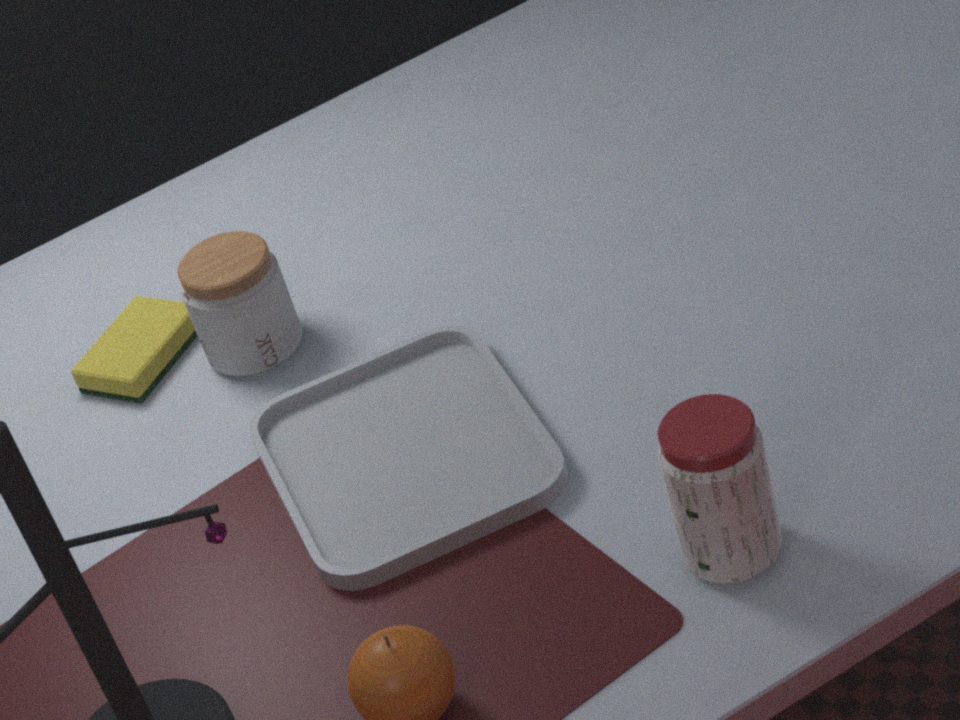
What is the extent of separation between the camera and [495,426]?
1.604 metres

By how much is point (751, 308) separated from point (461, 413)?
249 millimetres

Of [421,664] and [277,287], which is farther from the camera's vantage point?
[277,287]

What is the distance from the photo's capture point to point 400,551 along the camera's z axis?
150.0 cm

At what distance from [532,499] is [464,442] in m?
0.105

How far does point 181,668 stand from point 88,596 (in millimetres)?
181

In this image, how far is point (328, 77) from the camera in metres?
2.038

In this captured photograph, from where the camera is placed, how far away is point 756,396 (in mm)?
1568

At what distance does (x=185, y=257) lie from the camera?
1715 mm

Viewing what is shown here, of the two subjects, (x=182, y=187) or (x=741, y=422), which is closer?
(x=741, y=422)

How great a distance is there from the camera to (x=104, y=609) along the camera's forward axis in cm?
155.0

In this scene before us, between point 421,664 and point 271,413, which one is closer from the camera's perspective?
point 421,664

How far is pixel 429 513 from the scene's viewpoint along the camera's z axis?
1.545m

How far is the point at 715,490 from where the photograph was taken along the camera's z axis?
1.362m

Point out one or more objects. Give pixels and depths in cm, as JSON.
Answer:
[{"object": "jar", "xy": [239, 303], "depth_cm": 168.0}]

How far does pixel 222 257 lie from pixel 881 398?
0.552m

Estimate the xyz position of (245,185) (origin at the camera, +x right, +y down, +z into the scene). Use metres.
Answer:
(-0.225, -0.167, 1.966)

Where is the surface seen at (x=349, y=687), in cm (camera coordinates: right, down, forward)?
(-8.7, 21.9, 136.9)
